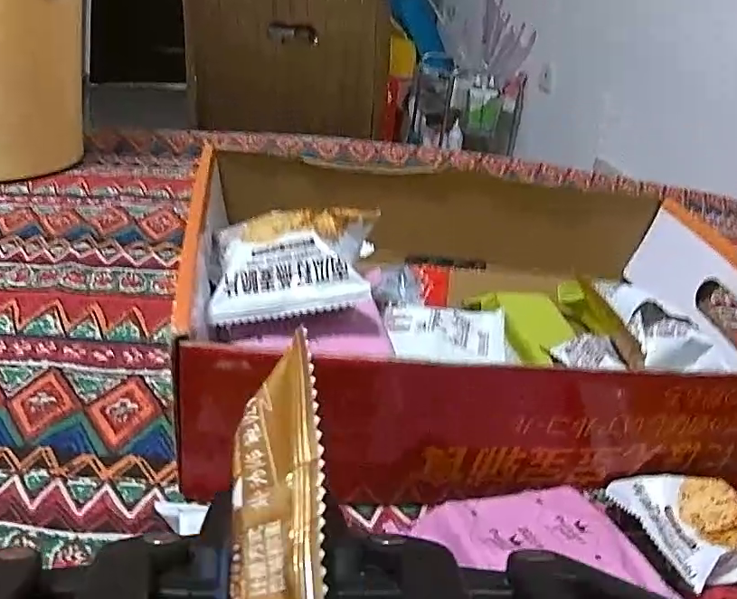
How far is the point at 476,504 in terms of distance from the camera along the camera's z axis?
0.753 ft

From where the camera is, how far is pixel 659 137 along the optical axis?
4.590ft

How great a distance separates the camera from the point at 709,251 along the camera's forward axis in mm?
408

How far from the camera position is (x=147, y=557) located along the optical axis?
90 millimetres

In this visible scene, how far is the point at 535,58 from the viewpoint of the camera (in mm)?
2005

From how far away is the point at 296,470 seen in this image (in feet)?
0.349

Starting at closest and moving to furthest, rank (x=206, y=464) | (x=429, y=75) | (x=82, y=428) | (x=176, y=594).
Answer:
1. (x=176, y=594)
2. (x=206, y=464)
3. (x=82, y=428)
4. (x=429, y=75)

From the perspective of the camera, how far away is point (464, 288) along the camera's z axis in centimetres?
43.3

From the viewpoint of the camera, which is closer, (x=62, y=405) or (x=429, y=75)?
(x=62, y=405)

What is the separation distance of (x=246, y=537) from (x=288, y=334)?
0.155 meters

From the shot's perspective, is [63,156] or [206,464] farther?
[63,156]

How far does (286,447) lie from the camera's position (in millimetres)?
111

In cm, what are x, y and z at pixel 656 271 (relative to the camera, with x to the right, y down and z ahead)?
(20.7, -2.2, 45.4)

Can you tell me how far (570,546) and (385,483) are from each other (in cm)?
7.2

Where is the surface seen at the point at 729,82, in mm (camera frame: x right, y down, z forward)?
(724, -431, 1156)

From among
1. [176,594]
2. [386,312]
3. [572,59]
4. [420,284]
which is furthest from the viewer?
[572,59]

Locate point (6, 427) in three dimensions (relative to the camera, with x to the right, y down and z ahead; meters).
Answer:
(-0.149, 0.052, 0.248)

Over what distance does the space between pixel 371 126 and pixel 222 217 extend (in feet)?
2.953

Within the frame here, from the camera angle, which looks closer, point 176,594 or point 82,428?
point 176,594

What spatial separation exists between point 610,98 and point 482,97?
46.6cm

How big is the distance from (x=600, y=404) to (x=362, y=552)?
0.526 feet

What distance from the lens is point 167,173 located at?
1.823ft

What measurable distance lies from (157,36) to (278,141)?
428.6cm
